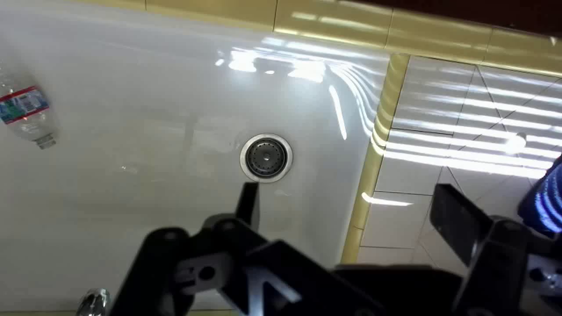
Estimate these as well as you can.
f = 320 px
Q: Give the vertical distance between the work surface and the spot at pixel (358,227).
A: 0 mm
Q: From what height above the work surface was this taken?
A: 459 mm
